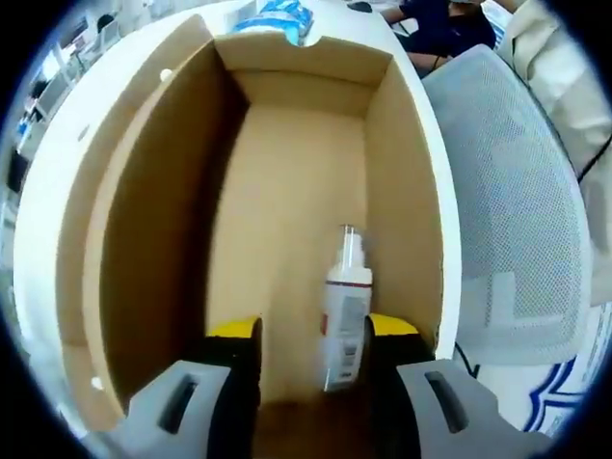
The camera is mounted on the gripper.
- closer: the brown cardboard shoe box at column 143, row 220 or the white plastic spray bottle at column 345, row 309: brown cardboard shoe box
- depth reading for pixel column 408, row 252 (centimeters): 10
- the brown cardboard shoe box at column 143, row 220 distance from the white plastic spray bottle at column 345, row 309 (centimeters): 13
